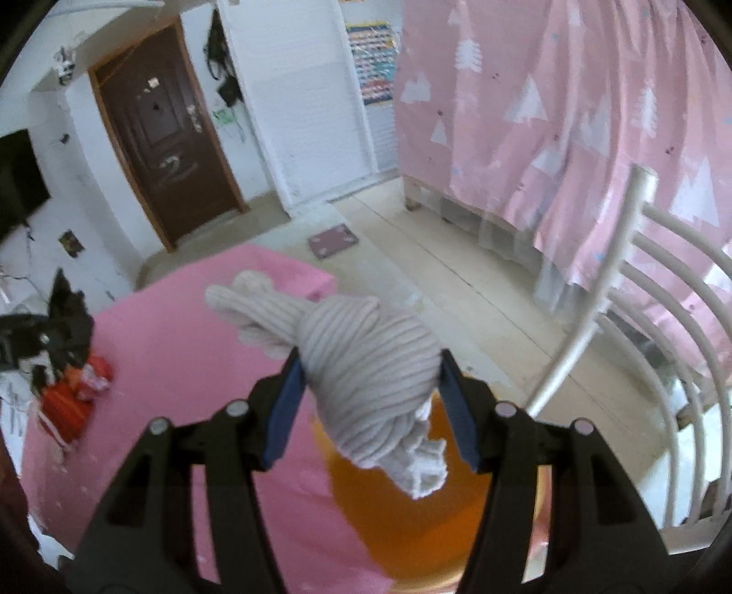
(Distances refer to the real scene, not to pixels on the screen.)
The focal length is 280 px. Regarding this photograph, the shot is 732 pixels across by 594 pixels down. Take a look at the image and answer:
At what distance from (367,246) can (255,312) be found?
145.9cm

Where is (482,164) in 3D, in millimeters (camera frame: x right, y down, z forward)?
(482, -545, 1075)

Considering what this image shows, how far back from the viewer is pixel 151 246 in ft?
6.708

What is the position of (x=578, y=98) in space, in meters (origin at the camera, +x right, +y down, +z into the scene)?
(0.687, -0.634, 0.579)

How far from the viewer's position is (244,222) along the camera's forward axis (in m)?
2.153

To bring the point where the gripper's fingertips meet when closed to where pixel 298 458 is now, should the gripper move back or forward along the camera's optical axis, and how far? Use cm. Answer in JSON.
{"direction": "forward", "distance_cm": 7.0}

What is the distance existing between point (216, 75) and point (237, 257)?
6.039 ft

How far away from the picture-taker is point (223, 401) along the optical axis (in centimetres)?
17.7

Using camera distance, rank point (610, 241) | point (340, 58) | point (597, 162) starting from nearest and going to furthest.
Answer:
point (610, 241), point (597, 162), point (340, 58)

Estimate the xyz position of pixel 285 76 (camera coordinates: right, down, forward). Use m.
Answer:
(-0.552, -1.355, 1.358)

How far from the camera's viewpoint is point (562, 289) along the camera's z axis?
0.882 metres

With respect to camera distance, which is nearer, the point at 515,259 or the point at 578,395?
the point at 578,395

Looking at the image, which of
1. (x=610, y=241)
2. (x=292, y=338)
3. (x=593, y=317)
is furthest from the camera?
(x=593, y=317)

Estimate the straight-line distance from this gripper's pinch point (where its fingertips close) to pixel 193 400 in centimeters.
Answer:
16.0

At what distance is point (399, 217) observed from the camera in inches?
67.52

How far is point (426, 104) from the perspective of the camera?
45.18 inches

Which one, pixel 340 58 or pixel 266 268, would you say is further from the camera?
pixel 340 58

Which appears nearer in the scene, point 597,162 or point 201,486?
point 201,486

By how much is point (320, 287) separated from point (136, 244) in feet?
8.692

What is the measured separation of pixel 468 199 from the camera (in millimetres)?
1226

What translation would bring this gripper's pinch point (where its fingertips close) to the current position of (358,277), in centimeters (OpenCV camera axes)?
(-6.4, -9.7, 126.2)

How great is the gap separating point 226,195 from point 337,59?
1.501 m

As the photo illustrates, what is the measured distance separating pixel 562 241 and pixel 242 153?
2389 mm

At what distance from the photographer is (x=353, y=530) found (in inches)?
6.71

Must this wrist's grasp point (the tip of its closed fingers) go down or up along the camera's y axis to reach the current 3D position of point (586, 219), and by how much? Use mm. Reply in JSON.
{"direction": "up", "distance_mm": 272}

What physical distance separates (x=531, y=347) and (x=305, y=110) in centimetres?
187.0

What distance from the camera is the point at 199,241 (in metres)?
2.128
